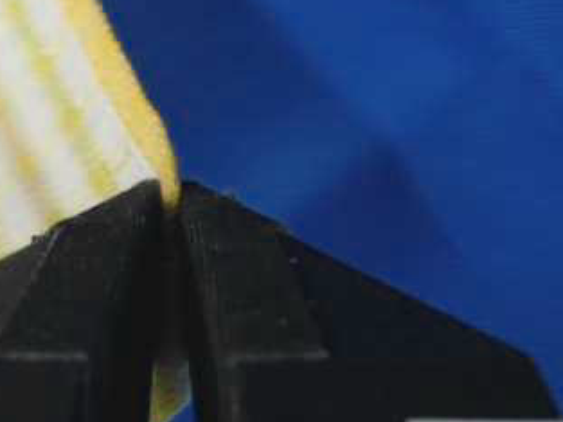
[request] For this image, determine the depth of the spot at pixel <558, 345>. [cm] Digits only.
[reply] 21.8
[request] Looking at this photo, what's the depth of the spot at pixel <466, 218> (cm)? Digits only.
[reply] 22.4
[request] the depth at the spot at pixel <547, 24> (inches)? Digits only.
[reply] 9.4
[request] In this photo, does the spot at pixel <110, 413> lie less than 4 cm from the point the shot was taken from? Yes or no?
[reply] no
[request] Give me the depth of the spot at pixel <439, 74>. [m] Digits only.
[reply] 0.233
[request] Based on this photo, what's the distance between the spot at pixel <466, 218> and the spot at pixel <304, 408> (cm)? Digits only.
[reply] 14.6
